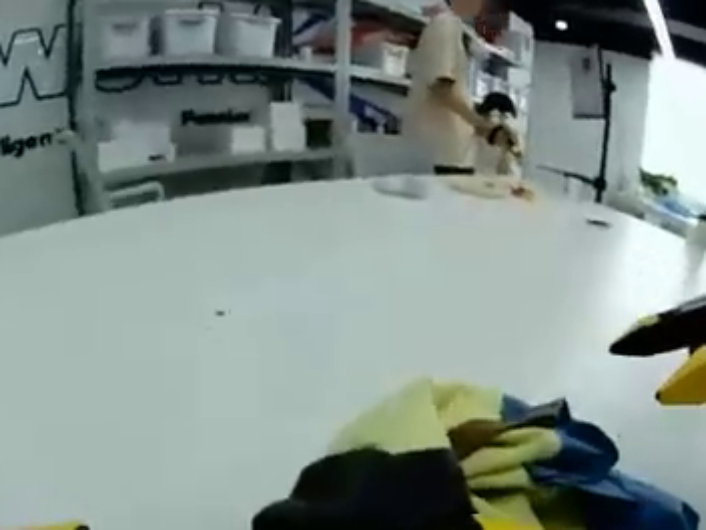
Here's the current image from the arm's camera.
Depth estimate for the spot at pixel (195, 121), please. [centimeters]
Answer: The depth is 251.3 centimeters.
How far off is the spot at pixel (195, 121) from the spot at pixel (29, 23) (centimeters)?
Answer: approx 127.1 centimeters
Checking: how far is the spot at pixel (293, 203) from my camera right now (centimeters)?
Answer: It's 93.8 centimeters away.
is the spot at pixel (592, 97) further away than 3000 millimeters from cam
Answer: No.
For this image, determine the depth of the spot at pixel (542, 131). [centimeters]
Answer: It's 464.4 centimeters away.
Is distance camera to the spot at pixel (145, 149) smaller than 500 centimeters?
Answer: Yes.
